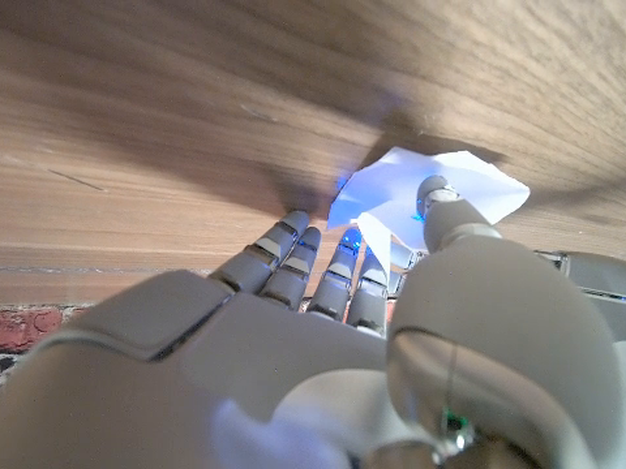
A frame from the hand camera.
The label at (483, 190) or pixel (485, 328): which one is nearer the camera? It looks like pixel (485, 328) is nearer.
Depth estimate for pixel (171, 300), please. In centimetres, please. Estimated at 7 cm.
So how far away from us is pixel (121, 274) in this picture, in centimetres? Close to 24 cm.
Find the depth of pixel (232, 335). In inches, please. The camera is 3 in from pixel (232, 335).
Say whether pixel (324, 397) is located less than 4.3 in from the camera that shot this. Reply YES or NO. YES
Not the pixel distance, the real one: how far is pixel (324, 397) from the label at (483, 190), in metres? Close to 0.11 m.
